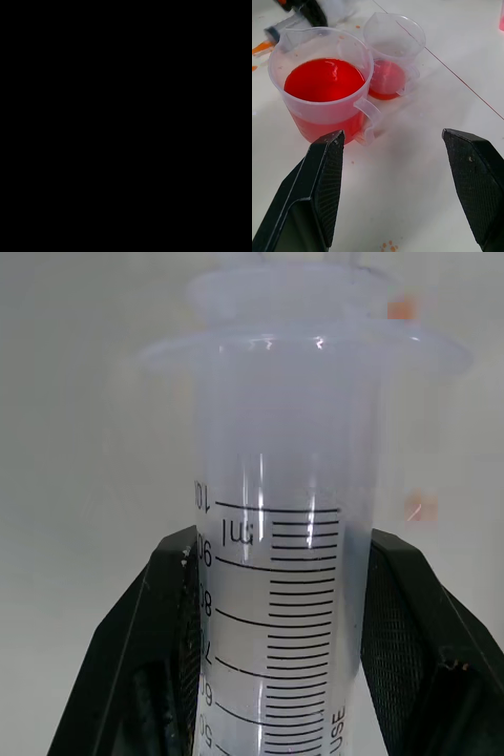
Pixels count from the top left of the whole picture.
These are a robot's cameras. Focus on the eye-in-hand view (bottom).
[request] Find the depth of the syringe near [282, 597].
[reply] 7.9 centimetres
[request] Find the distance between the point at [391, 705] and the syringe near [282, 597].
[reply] 2.7 centimetres
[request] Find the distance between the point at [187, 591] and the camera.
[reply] 7.8 centimetres
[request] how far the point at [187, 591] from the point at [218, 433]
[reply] 3.0 centimetres
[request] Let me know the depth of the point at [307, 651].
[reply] 8.2 centimetres
